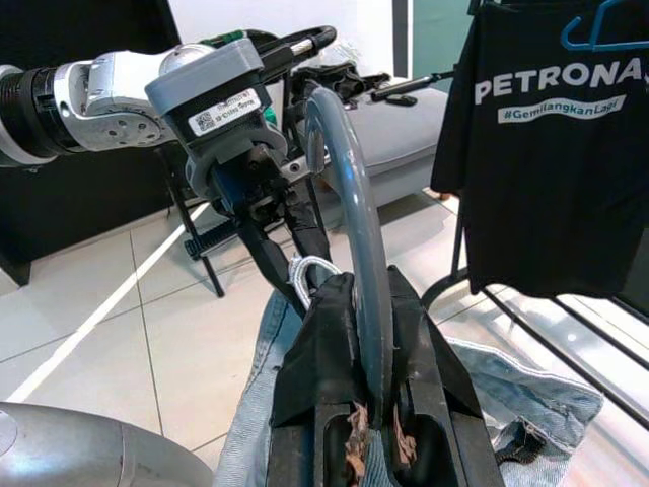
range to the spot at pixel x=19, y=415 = 303 millimeters.
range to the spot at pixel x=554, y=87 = 585 millimeters.
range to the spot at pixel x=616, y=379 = 850 millimeters.
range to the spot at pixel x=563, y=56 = 554 millimeters.
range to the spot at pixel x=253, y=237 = 218 millimeters.
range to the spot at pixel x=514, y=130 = 642 millimeters.
